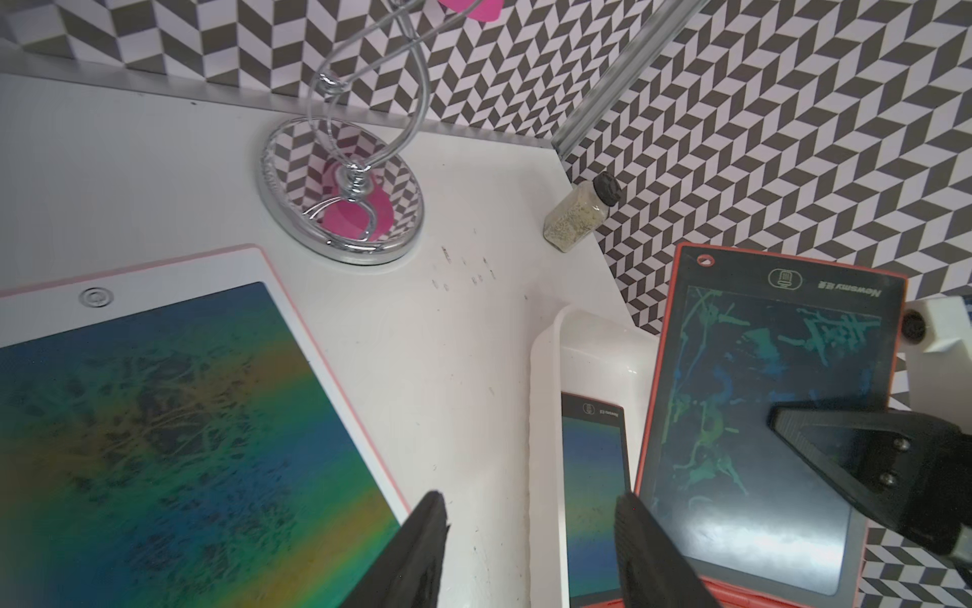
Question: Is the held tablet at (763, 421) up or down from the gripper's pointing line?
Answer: In the gripper frame, the vertical direction toward the held tablet at (763, 421) is down.

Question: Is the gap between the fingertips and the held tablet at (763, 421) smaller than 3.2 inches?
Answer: No

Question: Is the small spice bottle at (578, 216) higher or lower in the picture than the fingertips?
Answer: In the picture, the small spice bottle at (578, 216) appears higher than the fingertips.

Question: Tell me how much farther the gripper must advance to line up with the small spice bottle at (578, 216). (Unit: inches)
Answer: The small spice bottle at (578, 216) is 16.9 inches ahead.

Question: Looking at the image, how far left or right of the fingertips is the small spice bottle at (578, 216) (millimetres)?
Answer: 99 millimetres right, more or less.

